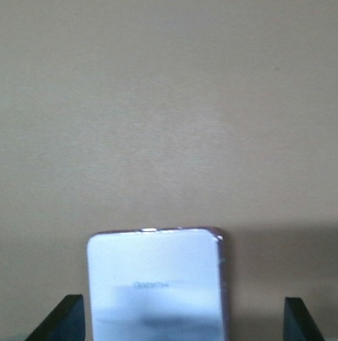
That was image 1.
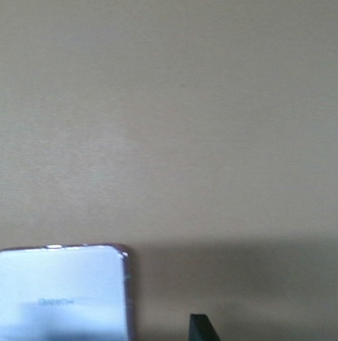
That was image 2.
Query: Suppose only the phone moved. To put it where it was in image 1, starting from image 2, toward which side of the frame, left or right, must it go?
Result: right
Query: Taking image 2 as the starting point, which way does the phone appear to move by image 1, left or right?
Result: right
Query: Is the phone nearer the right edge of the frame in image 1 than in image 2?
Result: yes
